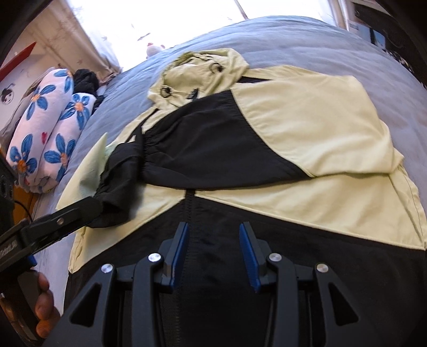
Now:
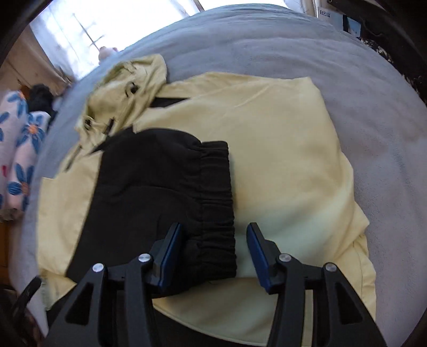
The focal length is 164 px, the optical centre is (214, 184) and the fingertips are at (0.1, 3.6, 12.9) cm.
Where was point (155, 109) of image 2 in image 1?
[245, 83]
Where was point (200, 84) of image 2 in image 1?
[279, 71]
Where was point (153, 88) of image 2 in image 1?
[239, 69]
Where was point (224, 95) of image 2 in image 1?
[300, 80]
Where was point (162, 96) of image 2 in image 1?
[248, 76]
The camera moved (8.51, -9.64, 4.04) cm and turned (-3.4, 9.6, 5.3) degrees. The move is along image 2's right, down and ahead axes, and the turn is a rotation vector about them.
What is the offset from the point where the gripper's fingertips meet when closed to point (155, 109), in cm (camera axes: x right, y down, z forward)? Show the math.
Match in image 1: (245, 83)
Lens distortion: too large to triangulate
Depth ≈ 21.9 cm
Right of the camera ≈ -8.9 cm
Down from the camera ≈ -11.5 cm
Offset = (right, down, depth) − fingertips = (-8.9, -11.5, 21.9) − (0.1, 3.6, 12.9) = (-9.0, -15.1, 9.0) cm
Between the fingers? no
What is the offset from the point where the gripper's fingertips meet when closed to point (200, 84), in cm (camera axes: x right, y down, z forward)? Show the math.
Match in image 1: (279, 71)
Lens distortion: too large to triangulate
Depth ≈ 21.0 cm
Right of the camera ≈ -2.1 cm
Down from the camera ≈ -14.8 cm
Offset = (right, down, depth) − fingertips = (-2.1, -14.8, 21.0) − (0.1, 3.6, 12.9) = (-2.2, -18.4, 8.1) cm
Between the fingers? no
